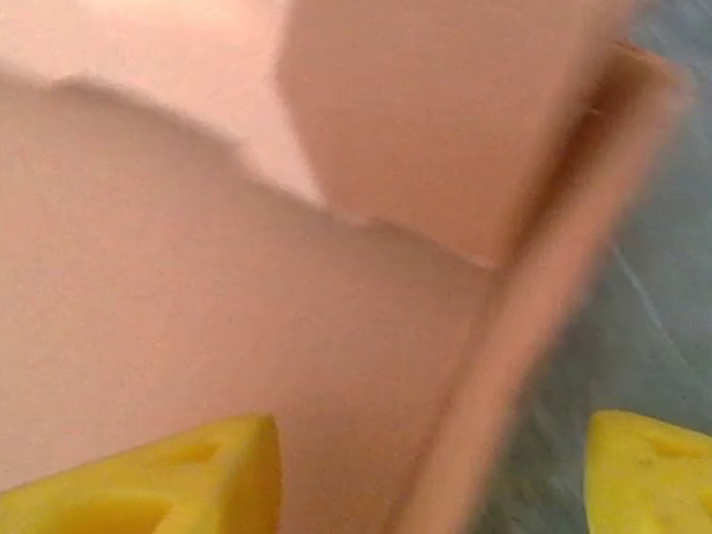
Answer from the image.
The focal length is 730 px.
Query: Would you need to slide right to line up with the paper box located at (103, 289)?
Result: no
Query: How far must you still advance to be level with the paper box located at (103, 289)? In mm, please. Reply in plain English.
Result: Looks like 14 millimetres.
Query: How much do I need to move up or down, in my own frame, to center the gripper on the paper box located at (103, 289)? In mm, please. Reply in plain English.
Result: You need 14 millimetres up.
